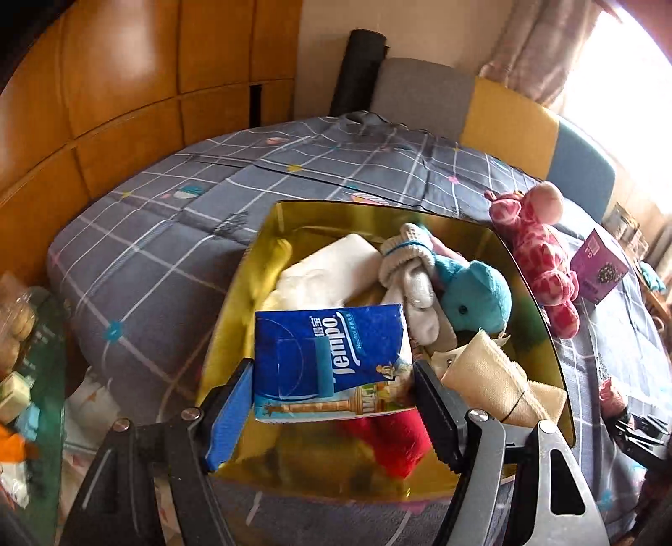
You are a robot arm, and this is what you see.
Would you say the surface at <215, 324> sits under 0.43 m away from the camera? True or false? True
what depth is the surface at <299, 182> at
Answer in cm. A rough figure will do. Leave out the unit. 42
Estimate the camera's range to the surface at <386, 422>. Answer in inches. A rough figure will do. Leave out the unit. 6
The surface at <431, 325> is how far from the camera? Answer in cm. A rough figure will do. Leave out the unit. 21
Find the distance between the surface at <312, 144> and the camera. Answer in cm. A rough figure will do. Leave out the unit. 58
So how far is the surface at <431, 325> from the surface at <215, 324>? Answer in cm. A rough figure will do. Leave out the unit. 19
